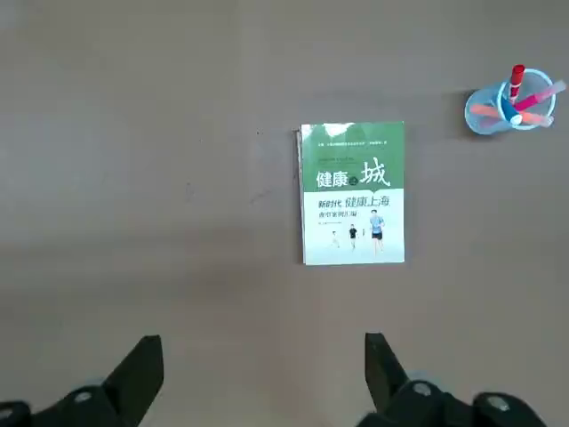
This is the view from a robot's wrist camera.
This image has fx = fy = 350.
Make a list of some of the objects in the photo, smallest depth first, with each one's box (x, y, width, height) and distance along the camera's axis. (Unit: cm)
- red marker: [509, 64, 16, 38]; 50.6 cm
- pink marker: [514, 80, 52, 31]; 52.5 cm
- blue marker: [501, 96, 21, 29]; 52.9 cm
- blue plastic cup: [464, 68, 93, 67]; 54.0 cm
- orange marker: [469, 104, 84, 23]; 57.6 cm
- green and white book: [297, 122, 108, 143]; 58.5 cm

